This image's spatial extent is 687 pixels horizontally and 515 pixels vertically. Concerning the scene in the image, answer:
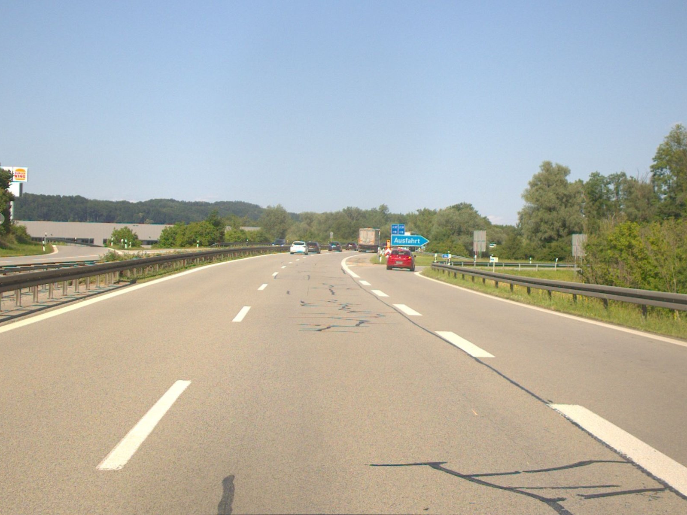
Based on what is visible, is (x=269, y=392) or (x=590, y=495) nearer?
(x=590, y=495)

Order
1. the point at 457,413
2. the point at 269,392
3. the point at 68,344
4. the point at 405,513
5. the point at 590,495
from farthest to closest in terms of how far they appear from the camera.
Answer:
the point at 68,344 → the point at 269,392 → the point at 457,413 → the point at 590,495 → the point at 405,513

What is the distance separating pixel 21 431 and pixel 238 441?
172 centimetres

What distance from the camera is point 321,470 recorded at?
9.94m

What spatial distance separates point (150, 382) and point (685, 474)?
709 cm

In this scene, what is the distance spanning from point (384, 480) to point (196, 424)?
3050mm

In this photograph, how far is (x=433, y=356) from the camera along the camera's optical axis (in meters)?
20.0

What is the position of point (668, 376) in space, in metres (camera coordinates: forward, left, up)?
(17.69, -3.89, -1.42)

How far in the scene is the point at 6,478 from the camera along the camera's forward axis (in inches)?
368

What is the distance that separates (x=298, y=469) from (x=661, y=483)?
7.83ft

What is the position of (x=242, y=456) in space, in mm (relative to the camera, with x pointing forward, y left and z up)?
(10366, 714, -1394)

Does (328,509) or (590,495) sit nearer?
(328,509)

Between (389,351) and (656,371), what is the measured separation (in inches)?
149

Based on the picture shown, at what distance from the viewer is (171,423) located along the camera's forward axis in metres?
12.1

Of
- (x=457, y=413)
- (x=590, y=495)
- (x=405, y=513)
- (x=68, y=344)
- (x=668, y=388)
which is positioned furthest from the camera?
(x=68, y=344)

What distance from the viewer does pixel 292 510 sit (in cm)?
839

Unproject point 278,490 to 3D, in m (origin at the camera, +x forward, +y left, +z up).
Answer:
(9.01, 0.39, -1.42)

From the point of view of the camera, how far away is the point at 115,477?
9447mm

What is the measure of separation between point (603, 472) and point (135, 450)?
3.31m

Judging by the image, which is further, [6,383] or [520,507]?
[6,383]

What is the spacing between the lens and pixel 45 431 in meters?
11.5

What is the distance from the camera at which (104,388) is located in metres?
14.8

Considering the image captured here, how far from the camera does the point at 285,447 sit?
10.9m
